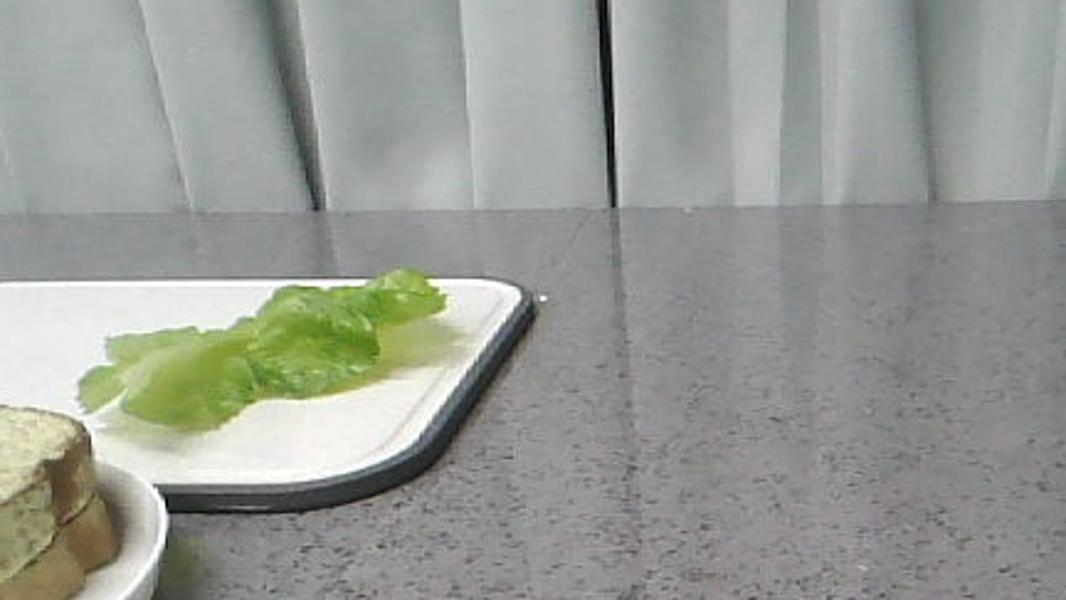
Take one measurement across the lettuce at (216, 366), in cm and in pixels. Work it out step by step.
Actual span ≈ 13.8 cm
Endpoints: (82, 405), (445, 300)
Apparent span = sqrt((445 - 82)^2 + (405 - 300)^2) = 378 px
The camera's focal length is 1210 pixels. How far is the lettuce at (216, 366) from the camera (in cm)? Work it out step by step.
Distance from the camera = focal length * actual span / apparent span = 1210 * 13.8 / 378 = 44.2 cm
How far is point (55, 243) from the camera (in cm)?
74.1
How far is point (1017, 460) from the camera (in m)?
0.402
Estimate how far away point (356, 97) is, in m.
0.774
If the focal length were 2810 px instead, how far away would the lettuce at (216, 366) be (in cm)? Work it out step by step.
Distance from the camera = focal length * actual span / apparent span = 2810 * 13.8 / 378 = 102.6 cm
